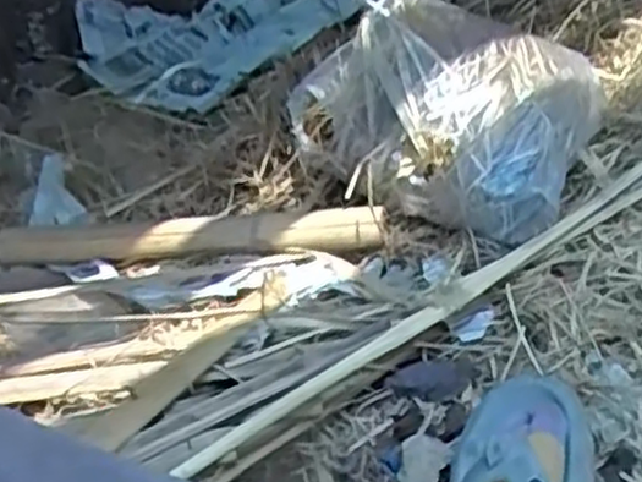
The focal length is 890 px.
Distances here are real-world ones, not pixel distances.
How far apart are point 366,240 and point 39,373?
0.349 meters

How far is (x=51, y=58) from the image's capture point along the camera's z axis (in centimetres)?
146.3

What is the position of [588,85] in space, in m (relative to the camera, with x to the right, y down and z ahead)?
(0.293, -0.171, 0.957)

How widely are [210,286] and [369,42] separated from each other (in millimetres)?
305

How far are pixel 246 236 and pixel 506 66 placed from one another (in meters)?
0.333

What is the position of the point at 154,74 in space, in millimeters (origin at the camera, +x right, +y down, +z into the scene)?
(-255, -256, 1367)

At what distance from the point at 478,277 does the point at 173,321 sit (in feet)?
1.024

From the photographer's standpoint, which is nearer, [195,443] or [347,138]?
[195,443]

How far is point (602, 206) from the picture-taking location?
0.899 metres

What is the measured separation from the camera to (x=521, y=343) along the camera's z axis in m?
0.801

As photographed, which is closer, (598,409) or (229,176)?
(598,409)

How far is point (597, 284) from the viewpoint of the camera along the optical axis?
85.2cm

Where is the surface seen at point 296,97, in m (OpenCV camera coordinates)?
(-0.027, -0.161, 0.991)

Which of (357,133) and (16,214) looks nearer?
(357,133)

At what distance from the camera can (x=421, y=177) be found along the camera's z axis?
2.944ft

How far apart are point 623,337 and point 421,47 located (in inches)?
13.92

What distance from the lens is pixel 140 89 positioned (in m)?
1.360

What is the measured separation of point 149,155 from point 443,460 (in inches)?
23.65

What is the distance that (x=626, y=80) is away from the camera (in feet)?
3.511

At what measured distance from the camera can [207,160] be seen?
1115 mm

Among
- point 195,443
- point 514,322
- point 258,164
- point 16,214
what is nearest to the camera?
point 195,443

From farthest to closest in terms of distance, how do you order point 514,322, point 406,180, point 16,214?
1. point 16,214
2. point 406,180
3. point 514,322

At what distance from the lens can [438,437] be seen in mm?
799
